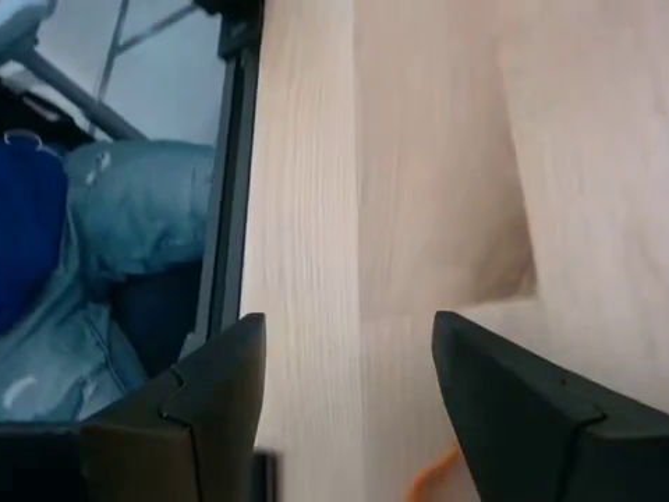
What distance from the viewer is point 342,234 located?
0.478 feet

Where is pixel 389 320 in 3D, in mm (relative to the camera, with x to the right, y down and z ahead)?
(15, 19, 128)

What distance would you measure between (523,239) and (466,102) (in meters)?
0.048

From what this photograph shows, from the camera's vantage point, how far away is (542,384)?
0.232ft

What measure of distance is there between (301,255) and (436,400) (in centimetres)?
6.2

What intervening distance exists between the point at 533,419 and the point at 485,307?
5.0 cm

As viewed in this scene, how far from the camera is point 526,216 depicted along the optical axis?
12.1 cm

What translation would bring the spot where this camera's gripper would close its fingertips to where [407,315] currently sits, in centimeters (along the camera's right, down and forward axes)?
(1.7, -0.1, 1.7)

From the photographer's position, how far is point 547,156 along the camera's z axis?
123 mm

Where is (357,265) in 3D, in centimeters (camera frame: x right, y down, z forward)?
(0.7, 0.5, 13.9)

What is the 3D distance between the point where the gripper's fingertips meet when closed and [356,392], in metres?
0.026

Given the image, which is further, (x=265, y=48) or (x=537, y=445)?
(x=265, y=48)

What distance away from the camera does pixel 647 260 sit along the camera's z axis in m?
0.105

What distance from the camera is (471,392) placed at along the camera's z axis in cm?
8.8

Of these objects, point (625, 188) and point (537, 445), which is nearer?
point (537, 445)

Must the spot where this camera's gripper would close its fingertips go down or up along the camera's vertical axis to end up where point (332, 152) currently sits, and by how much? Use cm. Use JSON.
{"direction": "up", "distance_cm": 5.3}

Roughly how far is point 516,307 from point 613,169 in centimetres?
4.1

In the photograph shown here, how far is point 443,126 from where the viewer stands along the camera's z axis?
0.463ft

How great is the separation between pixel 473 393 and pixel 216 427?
0.048m

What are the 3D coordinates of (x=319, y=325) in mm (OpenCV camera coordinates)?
(-5, 23, 138)

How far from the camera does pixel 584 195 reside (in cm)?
11.5

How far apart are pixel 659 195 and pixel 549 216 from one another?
0.023 meters

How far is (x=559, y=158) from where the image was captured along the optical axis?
12.1cm

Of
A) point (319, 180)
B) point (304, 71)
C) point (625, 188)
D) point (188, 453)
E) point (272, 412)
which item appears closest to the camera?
point (188, 453)

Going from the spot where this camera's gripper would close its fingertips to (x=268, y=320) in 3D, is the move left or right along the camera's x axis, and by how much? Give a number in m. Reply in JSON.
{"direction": "left", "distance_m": 0.025}

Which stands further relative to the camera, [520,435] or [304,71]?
[304,71]

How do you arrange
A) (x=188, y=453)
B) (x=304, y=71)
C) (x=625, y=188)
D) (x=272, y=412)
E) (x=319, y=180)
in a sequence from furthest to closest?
1. (x=304, y=71)
2. (x=319, y=180)
3. (x=272, y=412)
4. (x=625, y=188)
5. (x=188, y=453)
